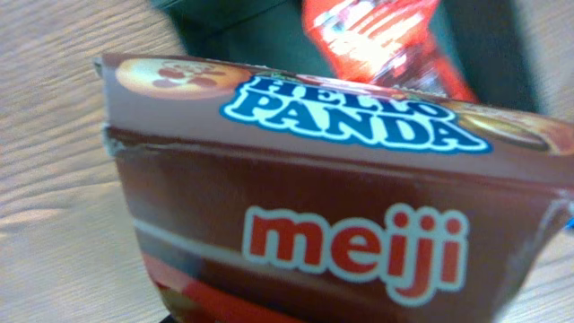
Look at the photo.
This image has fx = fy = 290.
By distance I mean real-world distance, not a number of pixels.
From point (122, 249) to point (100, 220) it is 0.035 metres.
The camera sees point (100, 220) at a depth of 0.274 metres.
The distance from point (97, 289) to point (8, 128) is 0.170 metres.
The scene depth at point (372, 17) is 0.203 metres.
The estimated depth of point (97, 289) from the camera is 0.289 metres.
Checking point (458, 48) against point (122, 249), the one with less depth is point (458, 48).
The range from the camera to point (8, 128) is 0.256 metres.
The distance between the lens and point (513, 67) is 0.250 metres.
